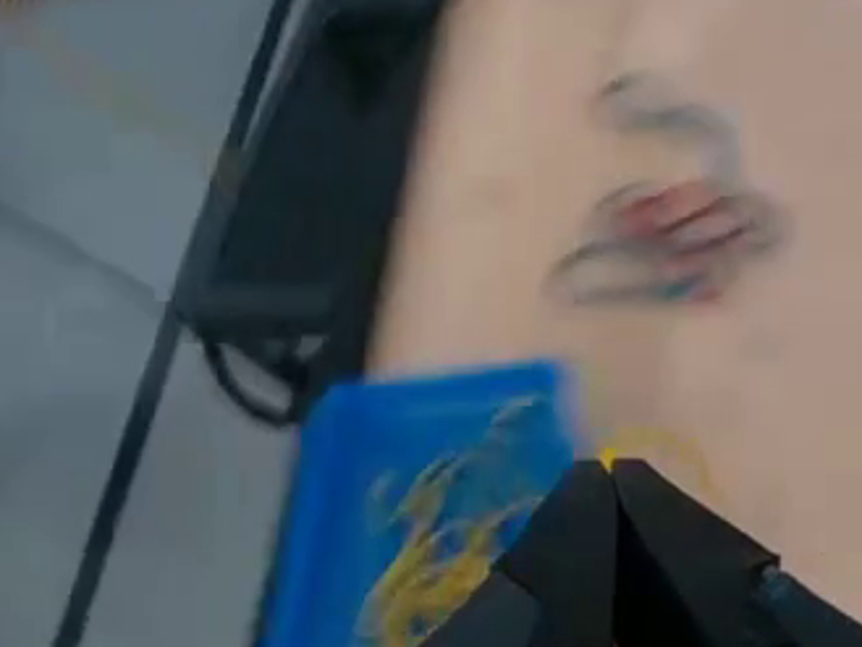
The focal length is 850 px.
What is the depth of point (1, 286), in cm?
216.9
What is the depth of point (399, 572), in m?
0.365
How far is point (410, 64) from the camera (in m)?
0.522
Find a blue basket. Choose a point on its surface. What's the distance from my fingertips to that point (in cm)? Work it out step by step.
Where the fingertips would meet: at (617, 510), depth ≈ 11.0 cm
Blue basket: at (383, 428), depth ≈ 37.5 cm
Forward = object depth - fingertip depth = 37.5 - 11.0 = 26.5 cm
Right of the fingertips ≈ -7.8 cm
Down from the fingertips ≈ 1.0 cm
Straight-line distance = sqrt(forward^2 + right^2 + down^2) = sqrt(26.5^2 + (-7.8)^2 + 1.0^2) = 27.6 cm
